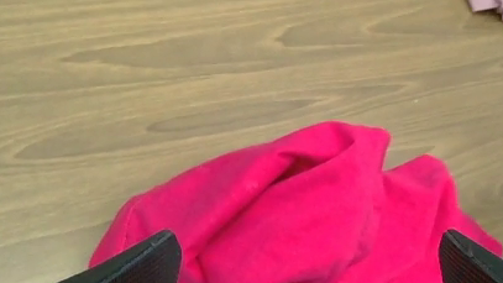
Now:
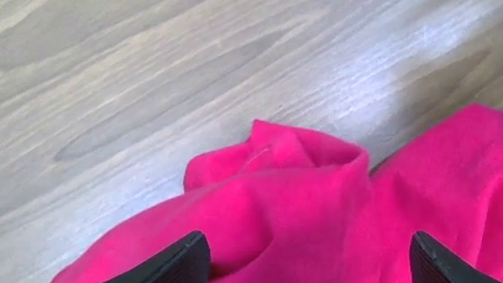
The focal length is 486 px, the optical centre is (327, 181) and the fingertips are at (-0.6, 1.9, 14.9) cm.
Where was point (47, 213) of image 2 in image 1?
[129, 161]
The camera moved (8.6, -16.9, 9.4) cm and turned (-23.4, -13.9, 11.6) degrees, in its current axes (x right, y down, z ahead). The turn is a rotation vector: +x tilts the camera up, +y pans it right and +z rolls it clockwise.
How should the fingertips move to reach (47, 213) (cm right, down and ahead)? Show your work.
Same point in image 1: (129, 161)
Lens distortion: small
Without the rotation = (129, 161) rotated by (23.4, 13.9, -11.6) degrees = (225, -12)
Disparity in y = -12 - 213 = -225 px
Pixels from centre = -12 - 181 = -193 px
Depth = (focal length · move down - pixels from centre · move ahead) / disparity = (486 · (-16.9) - (-193) · 9.4) / (-225) = (-8213.4 - (-1814.2)) / (-225) = -6399.2 / (-225) = 28.4 cm
Right of the camera = (x - centre x) · depth / focal length = (47 - 327) · 28.4 / 486 = -16.4 cm
Down from the camera = (y - centre y) · depth / focal length = (213 - 181) · 28.4 / 486 = 1.9 cm
Offset = (right, down, depth) - fingertips = (-16.4, 1.9, 28.4) - (-0.6, 1.9, 14.9) = (-15.8, 0.0, 13.5) cm
Between the fingers? no
